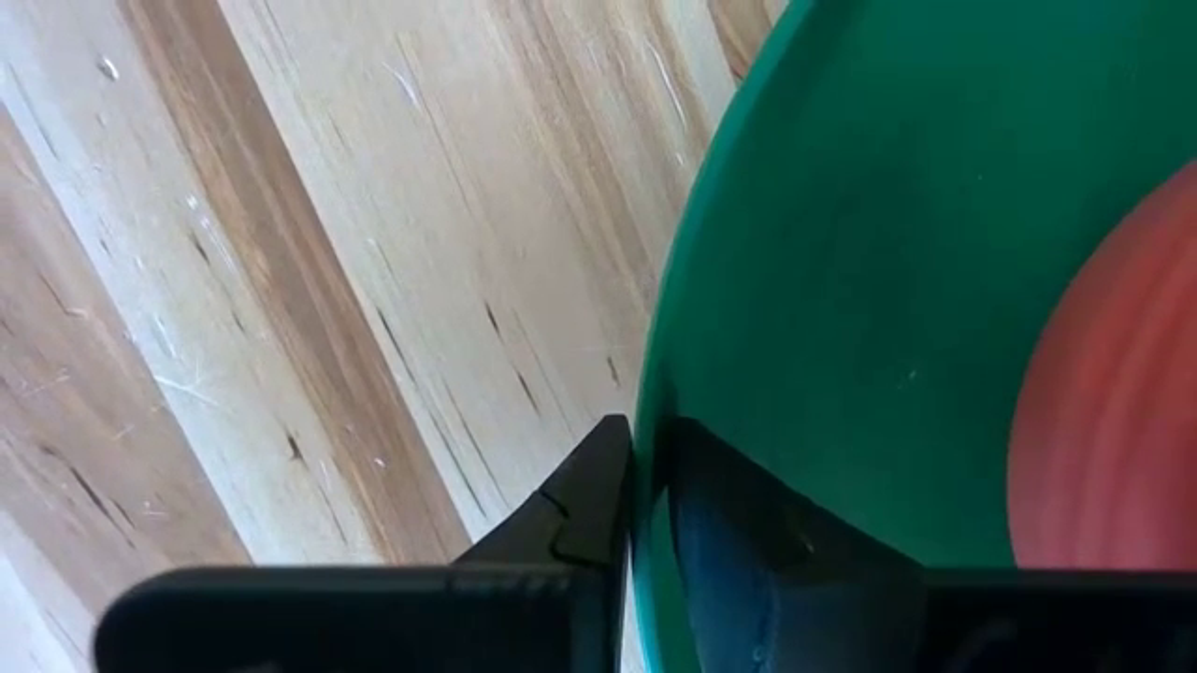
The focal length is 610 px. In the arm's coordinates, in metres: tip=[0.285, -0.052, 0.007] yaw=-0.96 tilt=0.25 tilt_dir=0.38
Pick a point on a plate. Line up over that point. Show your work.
Plate: at (823, 300)
Where the gripper would land: (644, 418)
Gap right in the image ≈ 0.034 m
Gap up in the image ≈ 0.026 m
Image right, in the arm's axes = (cos(yaw), sin(yaw)) = (cos(-0.96), sin(-0.96)) = (0.574, -0.819)
Image up, in the arm's axes = (-sin(yaw), cos(yaw)) = (0.819, 0.574)
Move = gap right × image right + gap up × image up = 0.034 × (0.574, -0.819) + 0.026 × (0.819, 0.574) = (0.041, -0.013) m
Target = tip + move = (0.285, -0.052) + (0.041, -0.013) = (0.326, -0.065) m
Length of the move = √(0.041² + (-0.013)²) = 0.043 m
Lined up to begin with (within 0.02 m)? 0.043 ≥ 0.02, so no
